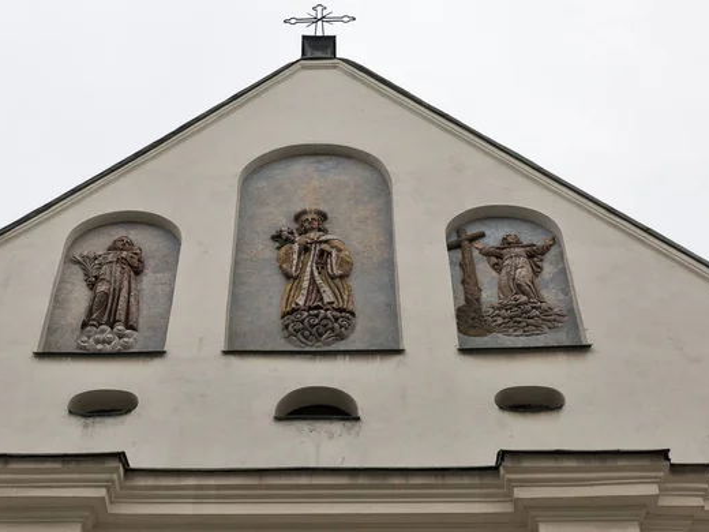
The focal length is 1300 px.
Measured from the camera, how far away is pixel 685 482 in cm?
845

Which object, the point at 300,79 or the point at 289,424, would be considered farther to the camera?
the point at 300,79

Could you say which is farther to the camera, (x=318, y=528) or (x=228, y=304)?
(x=228, y=304)

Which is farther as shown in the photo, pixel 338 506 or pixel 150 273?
pixel 150 273

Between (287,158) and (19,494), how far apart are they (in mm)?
4612

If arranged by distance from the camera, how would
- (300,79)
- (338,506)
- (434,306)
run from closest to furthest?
(338,506) < (434,306) < (300,79)

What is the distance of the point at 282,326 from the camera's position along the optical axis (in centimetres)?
1009

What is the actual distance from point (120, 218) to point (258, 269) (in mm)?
1379

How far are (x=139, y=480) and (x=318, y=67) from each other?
5.65m

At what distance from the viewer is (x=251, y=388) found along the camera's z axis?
942cm

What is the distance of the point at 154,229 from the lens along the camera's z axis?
11059 millimetres

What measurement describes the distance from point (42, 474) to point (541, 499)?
3172 mm

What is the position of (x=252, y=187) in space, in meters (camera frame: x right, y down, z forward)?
(-0.90, -0.69, 11.51)

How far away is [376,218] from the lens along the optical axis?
11.1 meters

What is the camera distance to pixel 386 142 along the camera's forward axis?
11.8 metres

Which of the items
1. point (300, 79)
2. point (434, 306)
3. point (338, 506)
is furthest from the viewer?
point (300, 79)

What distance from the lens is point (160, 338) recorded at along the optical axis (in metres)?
10.0

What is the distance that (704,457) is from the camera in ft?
29.4

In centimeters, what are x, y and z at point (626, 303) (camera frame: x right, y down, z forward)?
(210, 29, 1010)

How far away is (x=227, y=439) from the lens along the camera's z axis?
9.03 metres

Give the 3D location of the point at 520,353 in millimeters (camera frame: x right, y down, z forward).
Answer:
(1227, 651, 9671)

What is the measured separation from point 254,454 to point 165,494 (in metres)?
0.77

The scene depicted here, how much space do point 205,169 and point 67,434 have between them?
319 cm
